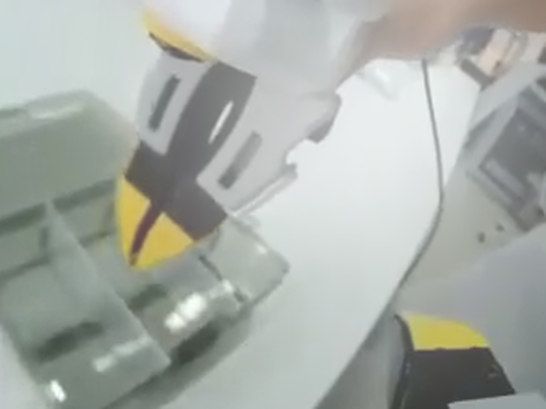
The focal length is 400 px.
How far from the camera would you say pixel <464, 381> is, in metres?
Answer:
The z-distance from the camera to pixel <464, 381> is 0.081 m.
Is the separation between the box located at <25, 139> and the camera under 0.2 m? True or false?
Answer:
false
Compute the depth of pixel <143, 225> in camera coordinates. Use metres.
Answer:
From the lens, pixel <143, 225> is about 0.182 m away.
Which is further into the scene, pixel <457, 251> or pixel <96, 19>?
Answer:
Comparing pixel <457, 251> with pixel <96, 19>, the object at greater depth is pixel <457, 251>.
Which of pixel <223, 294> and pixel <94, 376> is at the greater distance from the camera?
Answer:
Of pixel <223, 294> and pixel <94, 376>, the one with the larger depth is pixel <223, 294>.
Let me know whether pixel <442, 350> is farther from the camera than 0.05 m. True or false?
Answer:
true
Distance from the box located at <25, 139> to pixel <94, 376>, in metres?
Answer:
Pixel <94, 376> and the box located at <25, 139> are 0.199 m apart.
